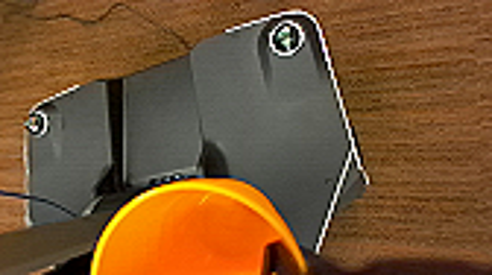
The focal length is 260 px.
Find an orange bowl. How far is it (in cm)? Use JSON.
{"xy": [194, 229], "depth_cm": 16.0}
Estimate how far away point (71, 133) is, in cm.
54.3
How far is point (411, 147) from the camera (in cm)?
55.7
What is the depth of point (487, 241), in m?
0.517
